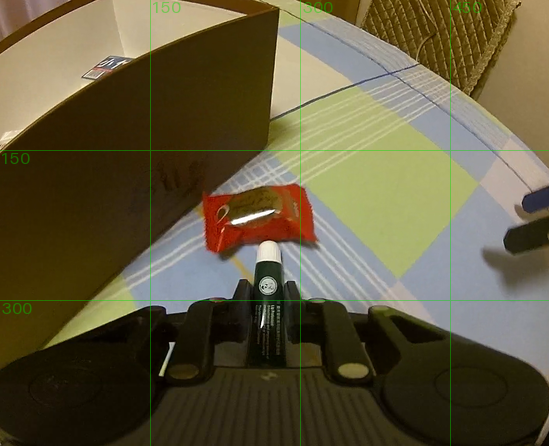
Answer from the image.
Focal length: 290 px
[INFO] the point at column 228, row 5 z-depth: 15 centimeters
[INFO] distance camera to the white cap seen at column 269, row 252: 17 centimeters
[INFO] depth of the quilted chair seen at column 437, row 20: 55 centimeters
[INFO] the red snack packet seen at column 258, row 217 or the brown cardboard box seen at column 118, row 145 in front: the brown cardboard box
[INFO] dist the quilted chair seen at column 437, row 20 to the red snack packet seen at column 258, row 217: 80 centimeters
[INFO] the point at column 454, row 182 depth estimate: 23 centimeters
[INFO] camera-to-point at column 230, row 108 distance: 16 centimeters
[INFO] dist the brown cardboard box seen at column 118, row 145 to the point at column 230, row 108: 7 centimeters
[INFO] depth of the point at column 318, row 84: 29 centimeters
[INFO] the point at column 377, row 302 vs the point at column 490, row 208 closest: the point at column 377, row 302
